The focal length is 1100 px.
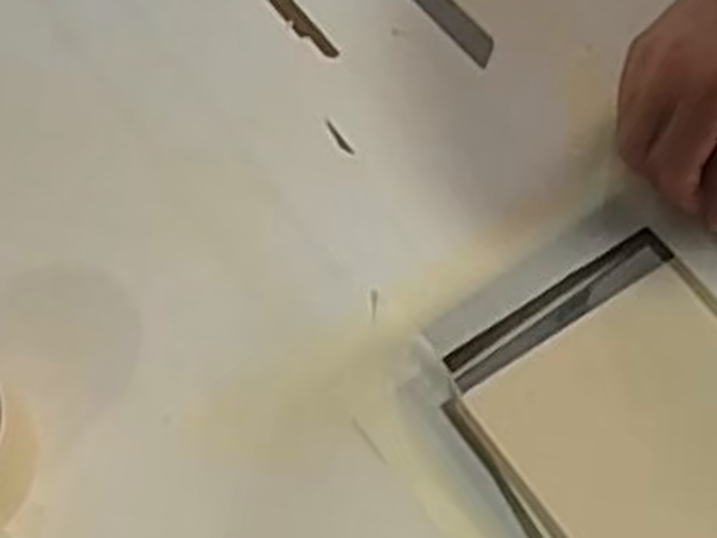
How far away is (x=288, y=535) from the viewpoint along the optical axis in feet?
1.648

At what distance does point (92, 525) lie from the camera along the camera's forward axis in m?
0.512

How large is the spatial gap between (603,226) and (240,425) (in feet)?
0.680

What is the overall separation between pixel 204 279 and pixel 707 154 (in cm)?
25.6

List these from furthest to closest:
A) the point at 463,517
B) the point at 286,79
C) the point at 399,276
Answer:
the point at 286,79 → the point at 399,276 → the point at 463,517

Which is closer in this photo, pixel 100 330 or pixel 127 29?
pixel 100 330

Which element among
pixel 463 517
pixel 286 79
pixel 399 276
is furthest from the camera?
pixel 286 79

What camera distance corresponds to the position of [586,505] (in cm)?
51.3

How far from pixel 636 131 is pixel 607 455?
161 mm

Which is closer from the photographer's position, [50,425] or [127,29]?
[50,425]

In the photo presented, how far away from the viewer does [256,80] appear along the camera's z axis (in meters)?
0.617

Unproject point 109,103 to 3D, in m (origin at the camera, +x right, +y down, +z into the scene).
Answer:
(-0.134, -0.090, 0.610)

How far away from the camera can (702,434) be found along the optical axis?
52.2cm

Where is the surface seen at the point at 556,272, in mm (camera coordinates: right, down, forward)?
(101, 2, 553)

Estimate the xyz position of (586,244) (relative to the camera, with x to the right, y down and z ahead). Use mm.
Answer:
(117, -12, 557)

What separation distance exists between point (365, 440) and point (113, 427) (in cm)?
11.7

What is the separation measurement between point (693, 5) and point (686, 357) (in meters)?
0.180

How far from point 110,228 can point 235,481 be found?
0.147 metres

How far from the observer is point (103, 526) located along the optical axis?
1.676 feet

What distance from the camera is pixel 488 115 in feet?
1.968

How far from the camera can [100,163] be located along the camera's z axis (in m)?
0.589

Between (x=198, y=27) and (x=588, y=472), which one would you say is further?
(x=198, y=27)

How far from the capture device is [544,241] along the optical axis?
0.560 meters
